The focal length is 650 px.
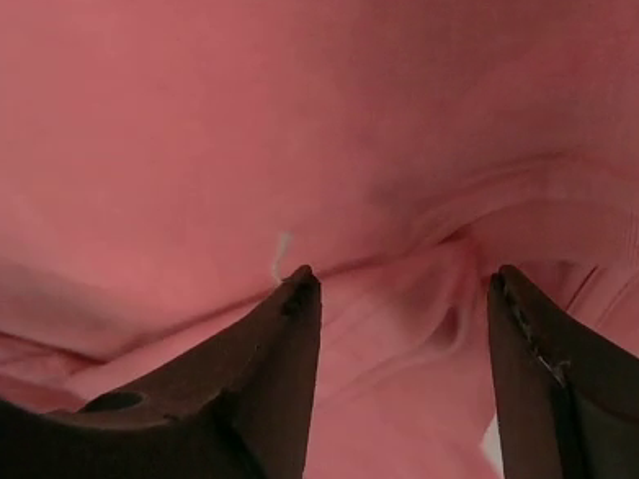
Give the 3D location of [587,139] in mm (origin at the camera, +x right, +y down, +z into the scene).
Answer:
(65, -24, 150)

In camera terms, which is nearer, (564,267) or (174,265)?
(564,267)

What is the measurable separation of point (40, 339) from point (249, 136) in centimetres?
19.2

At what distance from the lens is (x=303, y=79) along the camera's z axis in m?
0.181

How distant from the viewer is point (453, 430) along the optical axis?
0.760ft

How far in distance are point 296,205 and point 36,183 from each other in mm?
115

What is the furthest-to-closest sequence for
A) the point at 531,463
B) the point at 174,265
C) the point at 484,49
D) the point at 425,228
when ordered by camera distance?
the point at 174,265
the point at 425,228
the point at 484,49
the point at 531,463

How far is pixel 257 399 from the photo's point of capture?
0.086m

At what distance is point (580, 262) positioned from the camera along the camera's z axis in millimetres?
164

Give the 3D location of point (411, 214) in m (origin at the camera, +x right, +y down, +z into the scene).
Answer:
(0.027, -0.007, 0.191)

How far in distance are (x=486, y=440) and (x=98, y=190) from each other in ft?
0.546

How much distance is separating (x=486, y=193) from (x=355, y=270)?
56 mm

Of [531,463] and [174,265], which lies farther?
[174,265]

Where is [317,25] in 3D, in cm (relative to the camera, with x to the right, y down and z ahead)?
(0.0, -5.6, 16.9)

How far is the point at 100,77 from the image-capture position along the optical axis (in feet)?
0.707

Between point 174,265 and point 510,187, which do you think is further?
point 174,265

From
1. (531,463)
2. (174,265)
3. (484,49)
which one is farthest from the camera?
(174,265)

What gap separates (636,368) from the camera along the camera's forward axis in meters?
0.085

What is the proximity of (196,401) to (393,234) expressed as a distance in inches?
4.94

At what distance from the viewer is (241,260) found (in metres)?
0.240

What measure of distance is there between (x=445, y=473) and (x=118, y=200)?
0.157 m

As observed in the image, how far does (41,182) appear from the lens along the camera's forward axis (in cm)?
26.3

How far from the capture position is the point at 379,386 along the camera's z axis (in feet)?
0.771
